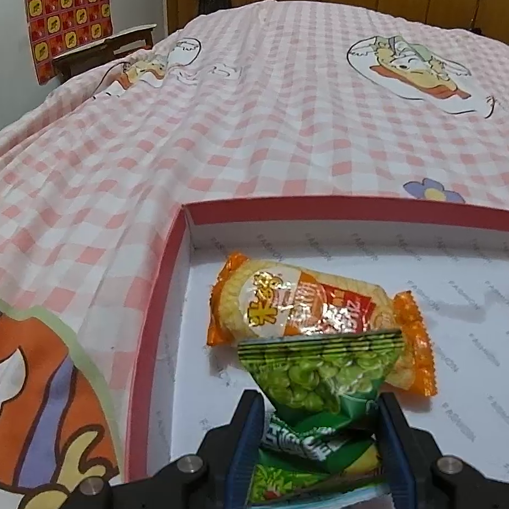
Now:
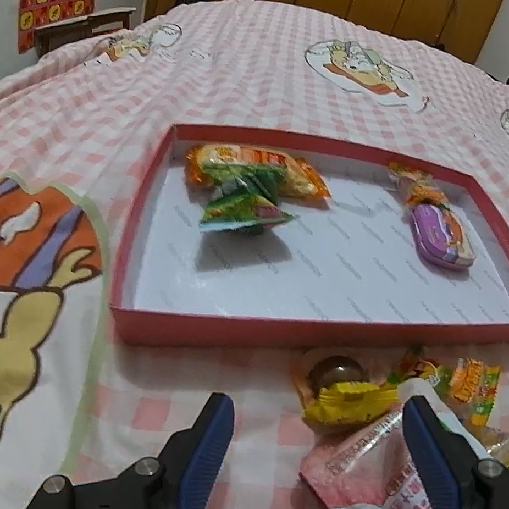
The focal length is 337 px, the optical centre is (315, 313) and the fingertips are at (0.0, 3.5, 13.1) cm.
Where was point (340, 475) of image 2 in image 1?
out of view
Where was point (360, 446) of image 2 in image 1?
out of view
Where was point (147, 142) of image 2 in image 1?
[153, 233]
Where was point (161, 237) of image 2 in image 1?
[192, 410]
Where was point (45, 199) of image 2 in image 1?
[31, 340]
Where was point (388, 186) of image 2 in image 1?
[492, 255]
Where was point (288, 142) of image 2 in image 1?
[355, 209]
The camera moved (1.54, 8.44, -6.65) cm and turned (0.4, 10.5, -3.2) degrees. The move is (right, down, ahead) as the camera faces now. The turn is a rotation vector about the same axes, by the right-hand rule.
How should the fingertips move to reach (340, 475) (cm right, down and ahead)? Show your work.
Same point in image 1: out of view, so can't triangulate
Depth ≈ 11.8 cm
Right of the camera ≈ 1.0 cm
Down from the camera ≈ 6.2 cm
From the fingertips = (right, down, depth) - fingertips = (1.0, 6.2, 11.8) - (0.0, 3.5, 13.1) = (1.0, 2.7, -1.3) cm
Between the fingers? no
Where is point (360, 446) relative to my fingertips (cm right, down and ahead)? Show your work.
Same point in image 1: out of view, so can't triangulate
Depth ≈ 12.6 cm
Right of the camera ≈ 1.8 cm
Down from the camera ≈ 5.3 cm
From the fingertips = (right, down, depth) - fingertips = (1.8, 5.3, 12.6) - (0.0, 3.5, 13.1) = (1.8, 1.8, -0.5) cm
Between the fingers? maybe
